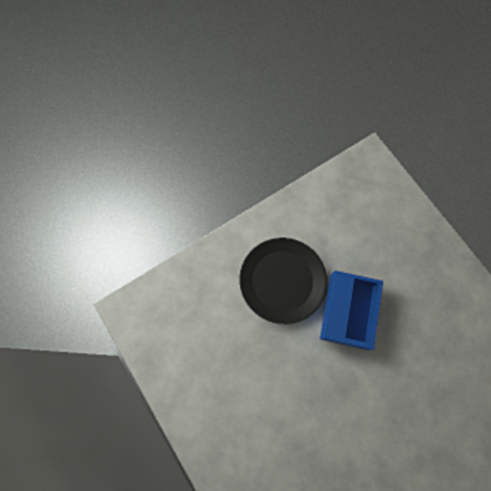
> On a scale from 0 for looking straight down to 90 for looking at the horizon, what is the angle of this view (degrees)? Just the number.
15
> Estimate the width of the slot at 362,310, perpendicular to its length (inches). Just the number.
2
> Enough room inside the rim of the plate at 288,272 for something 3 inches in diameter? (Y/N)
Y
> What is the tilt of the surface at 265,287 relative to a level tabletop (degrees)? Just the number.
0
